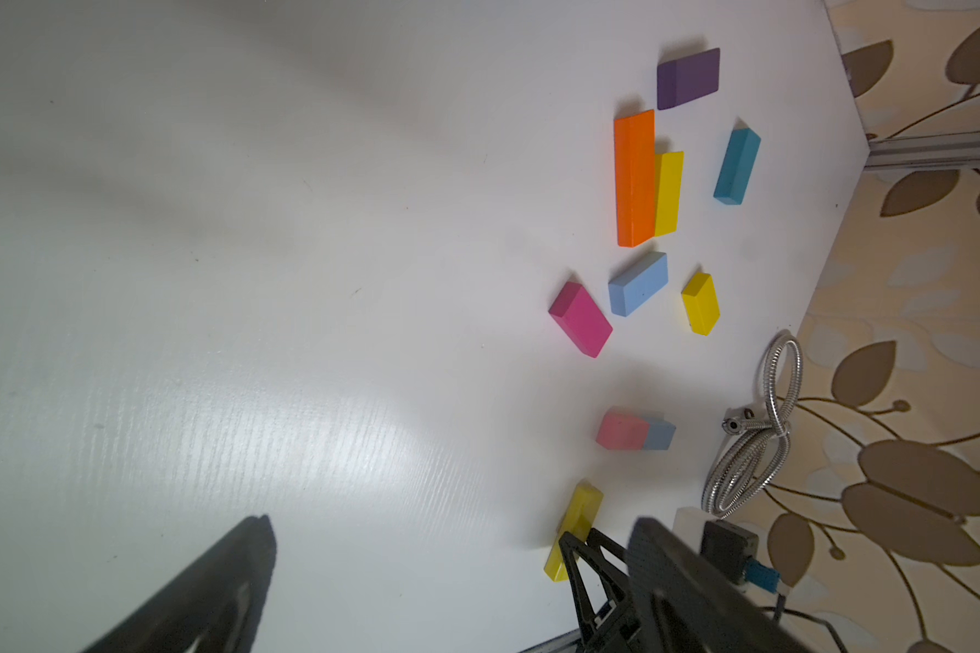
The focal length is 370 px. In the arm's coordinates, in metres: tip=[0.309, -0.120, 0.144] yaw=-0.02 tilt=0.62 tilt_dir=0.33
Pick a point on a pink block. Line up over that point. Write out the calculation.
Pink block: at (575, 310)
Going straight down, the gripper lands at: (318, 372)
Offset right in the picture ~ 0.183 m
Offset up in the picture ~ 0.013 m
Picture right, in the arm's axes = (cos(yaw), sin(yaw)) = (cos(-0.02), sin(-0.02)) = (1.000, -0.020)
Picture up, in the arm's axes = (-sin(yaw), cos(yaw)) = (0.020, 1.000)
Move = offset right * picture right + offset up * picture up = 0.183 * (1.000, -0.020) + 0.013 * (0.020, 1.000) = (0.183, 0.009) m
Goal = tip + move = (0.309, -0.120) + (0.183, 0.009) = (0.492, -0.111) m
Length of the move = sqrt(0.183**2 + 0.009**2) = 0.183 m
Lined up before the move (within 0.02 m)? 0.183 >= 0.02, so no
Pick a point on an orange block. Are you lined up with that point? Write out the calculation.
Orange block: at (634, 129)
Going straight down, the gripper lands at: (318, 372)
Offset right in the picture ~ 0.224 m
Offset up in the picture ~ 0.133 m
Picture right, in the arm's axes = (cos(yaw), sin(yaw)) = (cos(-0.02), sin(-0.02)) = (1.000, -0.020)
Picture up, in the arm's axes = (-sin(yaw), cos(yaw)) = (0.020, 1.000)
Move = offset right * picture right + offset up * picture up = 0.224 * (1.000, -0.020) + 0.133 * (0.020, 1.000) = (0.227, 0.129) m
Goal = tip + move = (0.309, -0.120) + (0.227, 0.129) = (0.536, 0.009) m
Length of the move = sqrt(0.227**2 + 0.129**2) = 0.261 m
Lined up (within 0.02 m)? 0.261 >= 0.02, so no
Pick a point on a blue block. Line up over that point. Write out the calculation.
Blue block: at (744, 145)
Going straight down, the gripper lands at: (318, 372)
Offset right in the picture ~ 0.389 m
Offset up in the picture ~ 0.137 m
Picture right, in the arm's axes = (cos(yaw), sin(yaw)) = (cos(-0.02), sin(-0.02)) = (1.000, -0.020)
Picture up, in the arm's axes = (-sin(yaw), cos(yaw)) = (0.020, 1.000)
Move = offset right * picture right + offset up * picture up = 0.389 * (1.000, -0.020) + 0.137 * (0.020, 1.000) = (0.392, 0.129) m
Goal = tip + move = (0.309, -0.120) + (0.392, 0.129) = (0.701, 0.009) m
Length of the move = sqrt(0.392**2 + 0.129**2) = 0.413 m
Lined up before the move (within 0.02 m)? 0.413 >= 0.02, so no
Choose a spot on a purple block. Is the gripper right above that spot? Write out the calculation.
Purple block: at (689, 76)
Going straight down, the gripper lands at: (318, 372)
Offset right in the picture ~ 0.281 m
Offset up in the picture ~ 0.173 m
Picture right, in the arm's axes = (cos(yaw), sin(yaw)) = (cos(-0.02), sin(-0.02)) = (1.000, -0.020)
Picture up, in the arm's axes = (-sin(yaw), cos(yaw)) = (0.020, 1.000)
Move = offset right * picture right + offset up * picture up = 0.281 * (1.000, -0.020) + 0.173 * (0.020, 1.000) = (0.284, 0.167) m
Goal = tip + move = (0.309, -0.120) + (0.284, 0.167) = (0.593, 0.047) m
Length of the move = sqrt(0.284**2 + 0.167**2) = 0.329 m
Lined up (within 0.02 m)? 0.329 >= 0.02, so no
